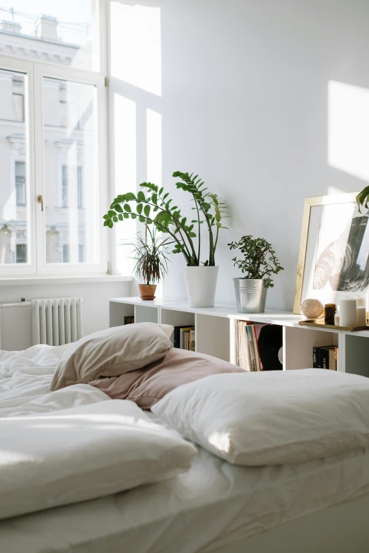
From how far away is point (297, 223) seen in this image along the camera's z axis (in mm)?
2814

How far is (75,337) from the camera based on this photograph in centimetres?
415

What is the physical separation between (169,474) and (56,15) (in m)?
4.20

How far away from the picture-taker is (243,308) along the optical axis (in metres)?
2.76

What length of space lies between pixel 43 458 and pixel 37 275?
3375mm

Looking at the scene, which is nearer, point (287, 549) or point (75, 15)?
point (287, 549)

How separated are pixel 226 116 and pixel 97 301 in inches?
72.8

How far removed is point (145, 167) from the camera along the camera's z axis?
4121 mm

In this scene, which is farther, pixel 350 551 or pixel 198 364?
pixel 198 364

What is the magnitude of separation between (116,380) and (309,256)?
127 cm

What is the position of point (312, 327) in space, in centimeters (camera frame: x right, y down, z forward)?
(54, 21, 227)

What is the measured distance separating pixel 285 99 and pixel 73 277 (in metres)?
2.11

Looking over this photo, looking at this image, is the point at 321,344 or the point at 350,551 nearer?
the point at 350,551

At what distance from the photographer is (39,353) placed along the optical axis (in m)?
2.38

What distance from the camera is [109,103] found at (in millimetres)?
4547

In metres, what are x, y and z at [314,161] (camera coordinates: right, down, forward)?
(0.65, -0.57, 2.70)

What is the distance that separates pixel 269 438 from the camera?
118 centimetres

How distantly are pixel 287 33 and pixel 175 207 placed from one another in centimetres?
114

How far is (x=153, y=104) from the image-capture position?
4.00 meters

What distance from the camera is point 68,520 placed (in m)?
0.97

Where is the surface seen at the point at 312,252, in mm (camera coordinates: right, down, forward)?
(626, -118, 2658)

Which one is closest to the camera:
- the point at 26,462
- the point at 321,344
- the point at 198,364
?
the point at 26,462

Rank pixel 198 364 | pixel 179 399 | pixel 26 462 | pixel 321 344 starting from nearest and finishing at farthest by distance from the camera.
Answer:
pixel 26 462, pixel 179 399, pixel 198 364, pixel 321 344
